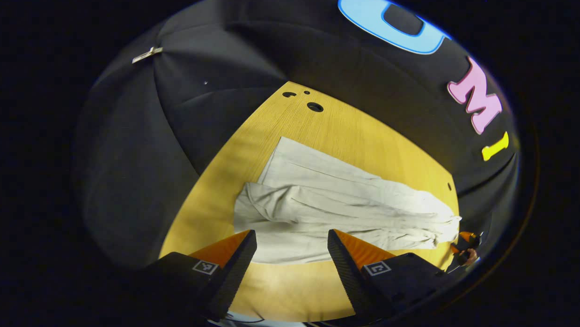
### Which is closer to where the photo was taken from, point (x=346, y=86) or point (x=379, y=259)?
point (x=379, y=259)

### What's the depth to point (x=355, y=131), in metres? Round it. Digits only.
0.42

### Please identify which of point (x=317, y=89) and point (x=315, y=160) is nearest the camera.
point (x=315, y=160)

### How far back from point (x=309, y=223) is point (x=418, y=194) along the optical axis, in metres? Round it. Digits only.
0.12

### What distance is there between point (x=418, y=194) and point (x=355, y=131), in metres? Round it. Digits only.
0.32

